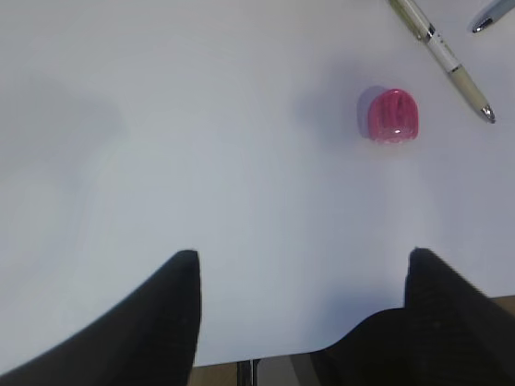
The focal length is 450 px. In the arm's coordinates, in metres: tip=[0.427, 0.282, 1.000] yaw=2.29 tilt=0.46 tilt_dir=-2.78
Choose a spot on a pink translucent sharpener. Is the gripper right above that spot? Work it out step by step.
Pink translucent sharpener: at (394, 117)
Going straight down, the gripper lands at: (249, 222)
Error right in the image ≈ 0.108 m
Error up in the image ≈ 0.081 m
Image right, in the arm's axes = (cos(yaw), sin(yaw)) = (cos(2.29), sin(2.29)) = (-0.659, 0.752)
Image up, in the arm's axes = (-sin(yaw), cos(yaw)) = (-0.752, -0.659)
Move = error right · image right + error up · image up = 0.108 · (-0.659, 0.752) + 0.081 · (-0.752, -0.659) = (-0.132, 0.028) m
Goal = tip + move = (0.427, 0.282) + (-0.132, 0.028) = (0.295, 0.310) m
Length of the move = √((-0.132)² + 0.028²) = 0.135 m
Lined up (within 0.02 m)? 0.135 ≥ 0.02, so no
